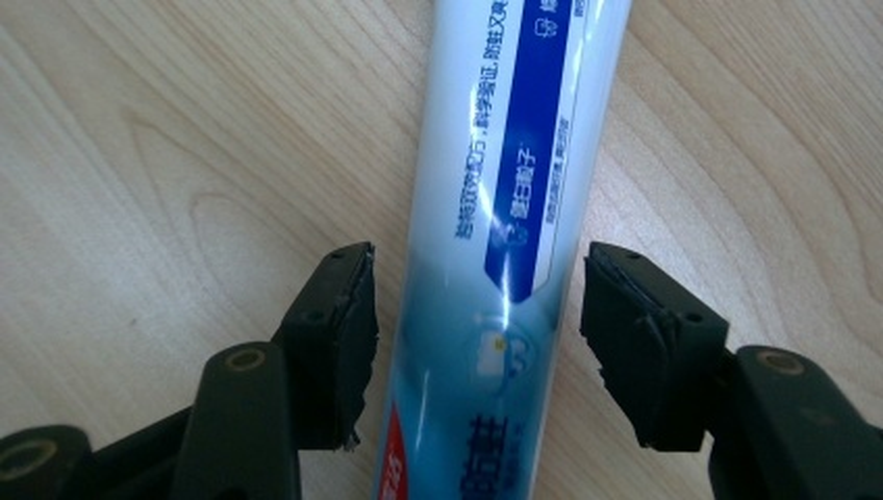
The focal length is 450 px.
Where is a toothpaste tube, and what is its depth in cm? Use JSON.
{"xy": [525, 53], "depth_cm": 9.7}
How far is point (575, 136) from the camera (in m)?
0.10
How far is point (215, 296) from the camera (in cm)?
13.0
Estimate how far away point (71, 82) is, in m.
0.13
